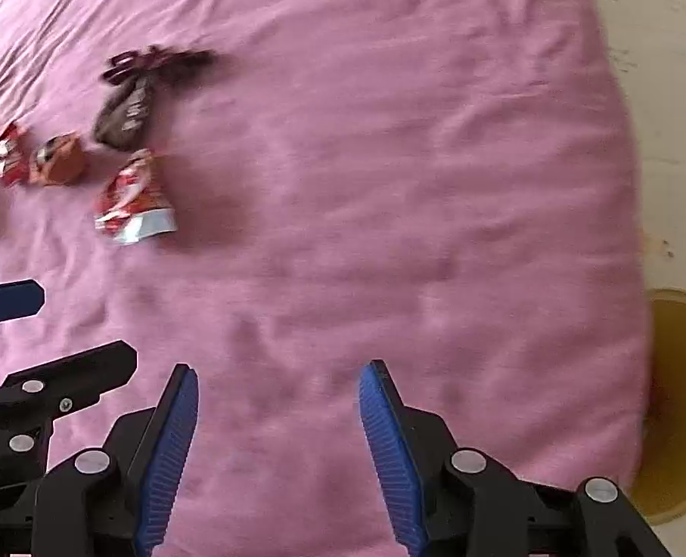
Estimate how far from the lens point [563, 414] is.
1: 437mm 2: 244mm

2

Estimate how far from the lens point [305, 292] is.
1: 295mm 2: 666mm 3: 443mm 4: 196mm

1

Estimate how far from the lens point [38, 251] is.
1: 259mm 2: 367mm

2

